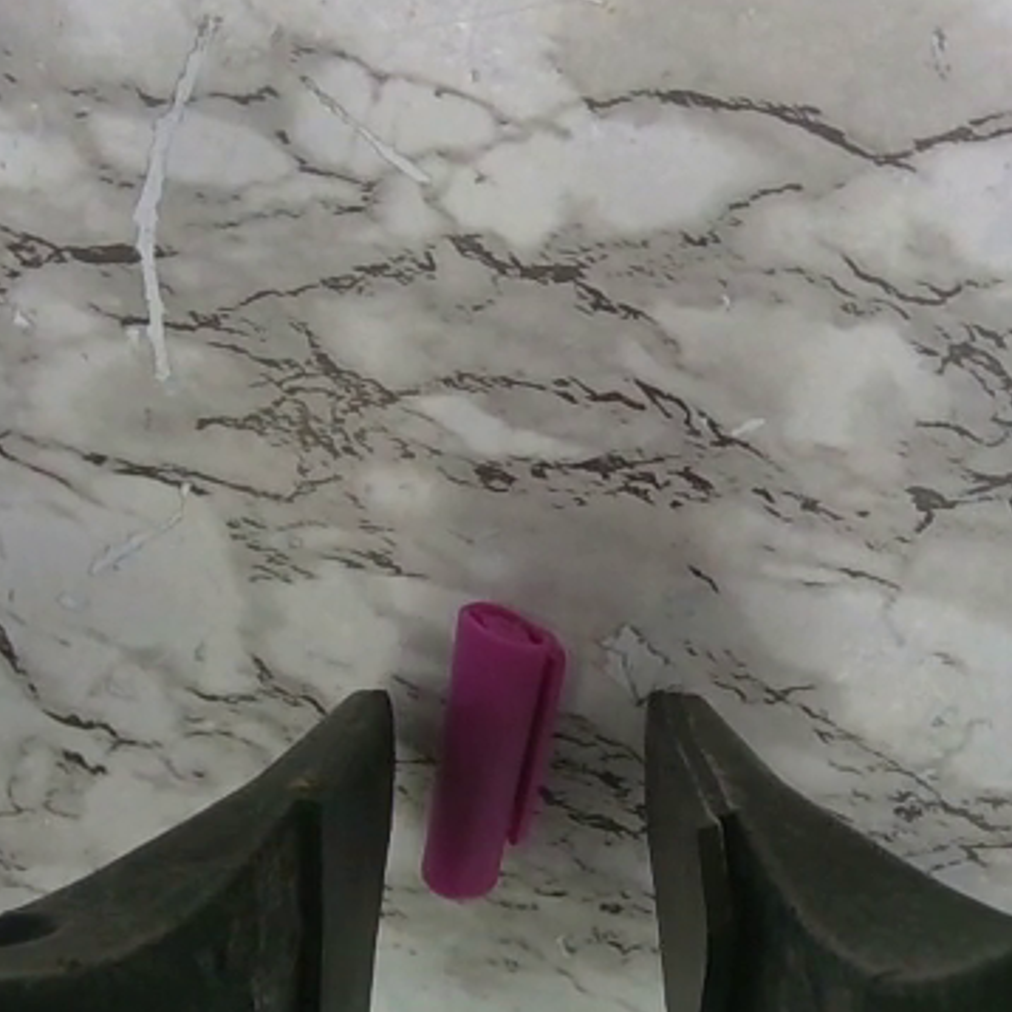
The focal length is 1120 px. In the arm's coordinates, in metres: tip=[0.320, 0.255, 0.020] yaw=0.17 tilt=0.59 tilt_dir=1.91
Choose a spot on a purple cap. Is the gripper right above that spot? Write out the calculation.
Purple cap: pixel (504, 657)
Where the gripper would land: (519, 712)
Gap right in the picture ~ -0.001 m
Gap up in the picture ~ 0.009 m
Picture right, in the arm's axes = (cos(yaw), sin(yaw)) = (cos(0.17), sin(0.17)) = (0.986, 0.169)
Picture up, in the arm's axes = (-sin(yaw), cos(yaw)) = (-0.169, 0.986)
Move = gap right * picture right + gap up * picture up = -0.001 * (0.986, 0.169) + 0.009 * (-0.169, 0.986) = (-0.003, 0.009) m
Goal = tip + move = (0.320, 0.255) + (-0.003, 0.009) = (0.317, 0.264) m
Distance to move = sqrt((-0.003)**2 + 0.009**2) = 0.009 m
Lined up (within 0.02 m)? 0.009 < 0.02, so yes
